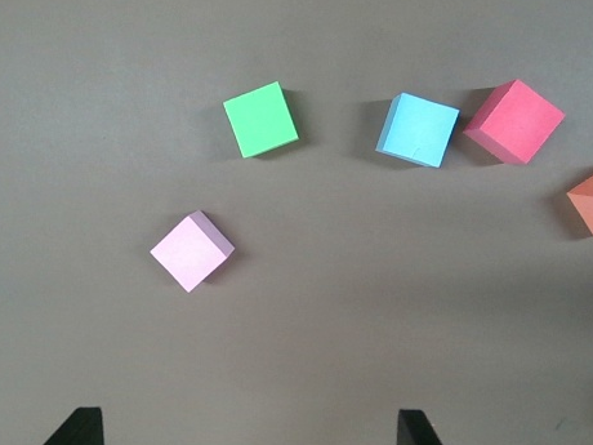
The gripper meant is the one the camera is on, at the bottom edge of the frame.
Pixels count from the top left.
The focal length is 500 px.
<question>how far left-right is the blue block @ (419, 124) relative to the hand
Report lengths in centimeters. No need to be exact. Digits only. Use signs: + is right.</question>
<answer>15</answer>
<question>Which way, up or down in the wrist camera picture, should the jaws move so they point straight at the green block @ (258, 114)?</question>
<answer>up</answer>
<question>in gripper frame, up/down to the blue block @ (419, 124)? Report lengths in centimeters. No need to be exact. Digits only. Positive means up.</question>
<answer>16</answer>
<question>From the camera, how far is the blue block @ (419, 124)? Report lengths in centimeters. No need to be exact. Digits only.</question>
<answer>50</answer>
<question>How far to go forward till I'm level with the green block @ (258, 114)? Report lengths in centimeters. No need to be exact. Digits only.</question>
<answer>36</answer>
